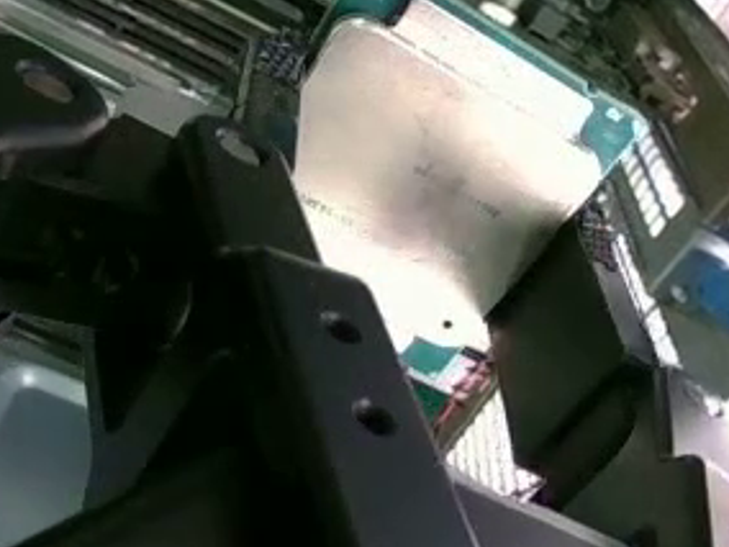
Q1. Find the depth of the spot at (65, 147). [inches] Answer in JSON.
A1. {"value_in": 4.1}

Q2. Work out how far the spot at (224, 104) is from the camera's viewpoint. [inches] Answer in JSON.
A2. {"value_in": 12.8}

Q3. Which is the far one, the spot at (468, 286) or the spot at (145, 204)? Answer in JSON.
A3. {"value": "spot at (468, 286)"}

